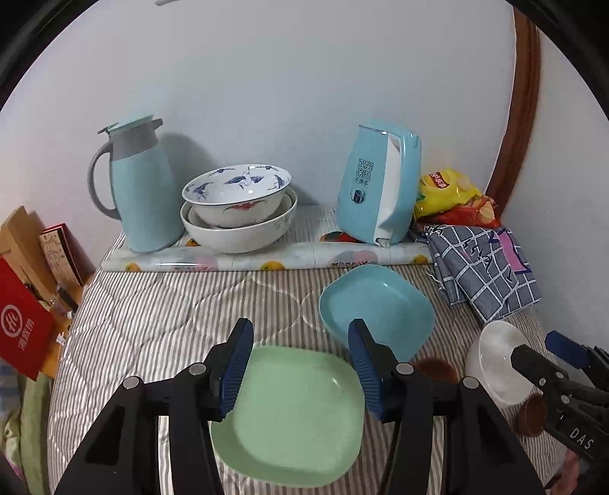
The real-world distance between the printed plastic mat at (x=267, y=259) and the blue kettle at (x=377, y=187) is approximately 0.199m.
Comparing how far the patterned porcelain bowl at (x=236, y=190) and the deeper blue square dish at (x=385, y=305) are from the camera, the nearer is the deeper blue square dish.
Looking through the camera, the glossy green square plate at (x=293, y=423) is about 0.199m away.
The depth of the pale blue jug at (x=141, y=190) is 0.298m.
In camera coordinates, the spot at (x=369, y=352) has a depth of 0.086m.
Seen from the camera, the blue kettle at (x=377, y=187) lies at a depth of 0.328m.
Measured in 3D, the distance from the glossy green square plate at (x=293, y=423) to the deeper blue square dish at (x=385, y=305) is 0.196m.
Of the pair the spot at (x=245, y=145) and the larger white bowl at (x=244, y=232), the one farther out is the spot at (x=245, y=145).
